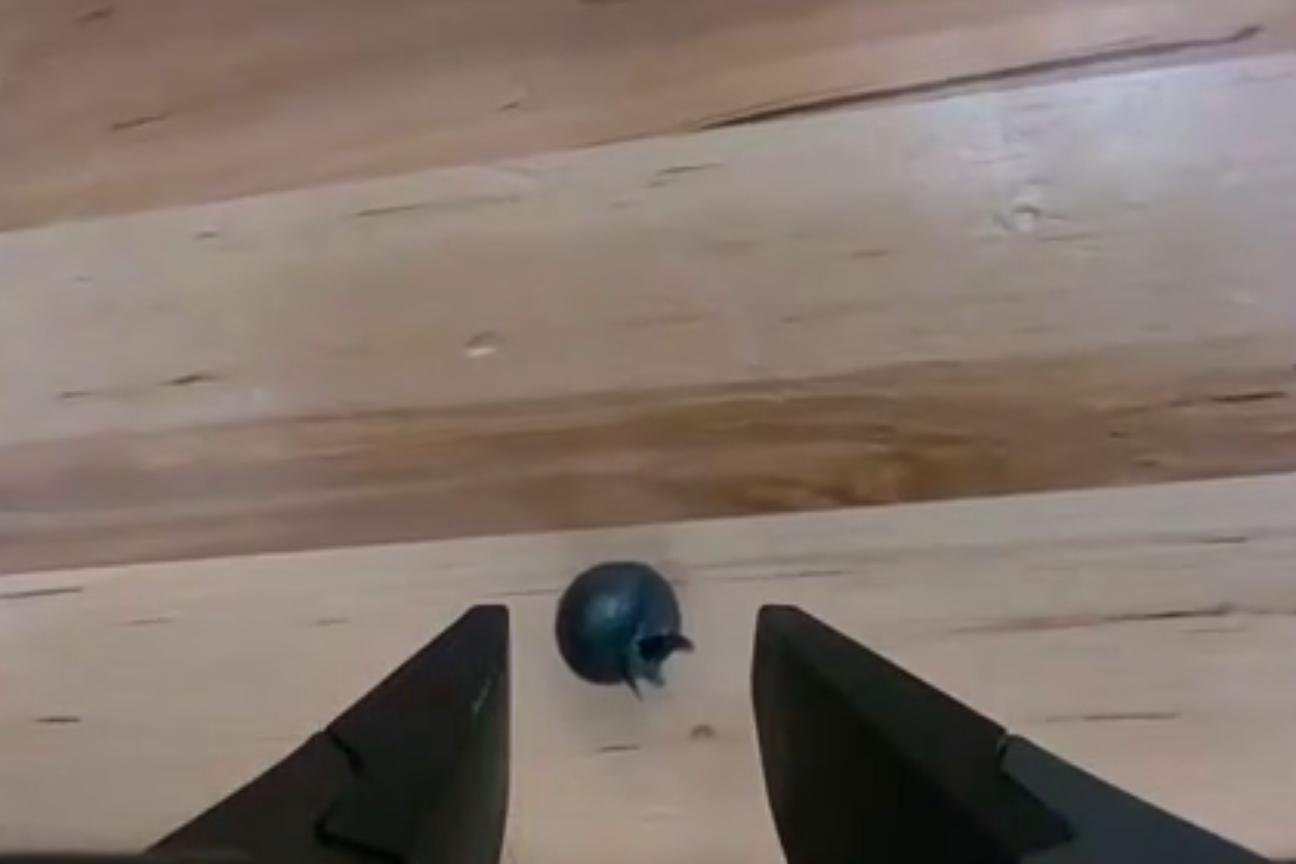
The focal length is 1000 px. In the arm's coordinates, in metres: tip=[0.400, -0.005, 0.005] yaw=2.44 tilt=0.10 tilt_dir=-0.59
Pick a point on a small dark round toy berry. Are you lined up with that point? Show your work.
Small dark round toy berry: at (618, 627)
Spot straight below the gripper: (652, 621)
Gap right in the picture ≈ -0.004 m
Gap up in the picture ≈ 0.000 m
Picture right, in the arm's axes = (cos(yaw), sin(yaw)) = (cos(2.44), sin(2.44)) = (-0.764, 0.645)
Picture up, in the arm's axes = (-sin(yaw), cos(yaw)) = (-0.645, -0.764)
Move = gap right × picture right + gap up × picture up = -0.004 × (-0.764, 0.645) + 0.000 × (-0.645, -0.764) = (0.003, -0.003) m
New position = tip + move = (0.400, -0.005) + (0.003, -0.003) = (0.403, -0.008) m
Length of the move = √(0.003² + (-0.003)²) = 0.004 m
Lined up (within 0.02 m)? 0.004 < 0.02, so yes
